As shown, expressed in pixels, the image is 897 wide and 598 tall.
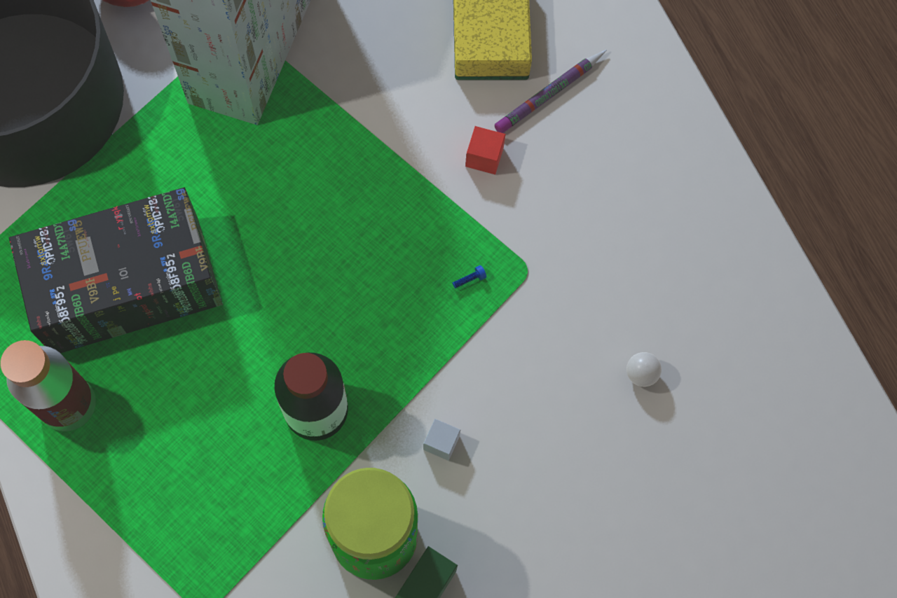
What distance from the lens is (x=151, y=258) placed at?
0.944m

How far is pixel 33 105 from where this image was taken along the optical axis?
105.0 cm

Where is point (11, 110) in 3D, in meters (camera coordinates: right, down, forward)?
(-0.366, -0.158, 1.048)

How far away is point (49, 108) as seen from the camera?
104.9 cm

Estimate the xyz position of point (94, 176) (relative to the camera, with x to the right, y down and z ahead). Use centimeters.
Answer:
(-29.2, -10.1, 103.4)

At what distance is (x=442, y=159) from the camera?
1049 mm

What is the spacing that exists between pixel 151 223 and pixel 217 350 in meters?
0.113

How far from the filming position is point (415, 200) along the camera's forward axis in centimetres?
103.4

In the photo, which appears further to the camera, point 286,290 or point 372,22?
point 372,22

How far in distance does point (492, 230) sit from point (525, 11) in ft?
0.633

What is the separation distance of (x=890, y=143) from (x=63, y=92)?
4.975 feet

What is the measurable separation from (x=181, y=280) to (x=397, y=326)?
0.570 ft

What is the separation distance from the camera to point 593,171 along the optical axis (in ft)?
3.441

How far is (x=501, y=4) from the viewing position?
1064mm

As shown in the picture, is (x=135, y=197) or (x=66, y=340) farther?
(x=135, y=197)

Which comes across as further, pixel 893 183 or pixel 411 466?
pixel 893 183

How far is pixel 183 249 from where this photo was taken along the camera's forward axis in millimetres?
948
